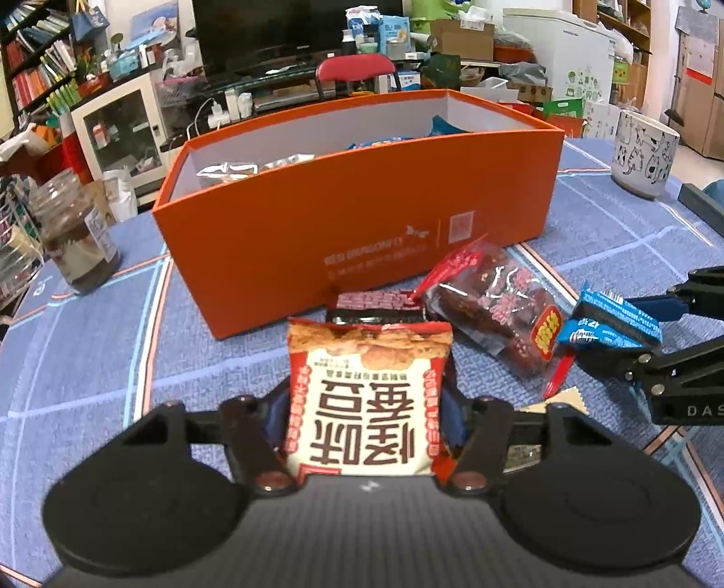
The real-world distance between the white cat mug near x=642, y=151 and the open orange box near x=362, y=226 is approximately 40.3 centimeters.
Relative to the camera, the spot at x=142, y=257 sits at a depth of 30.6 centimeters.
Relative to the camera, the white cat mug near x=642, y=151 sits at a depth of 30.2 centimeters.
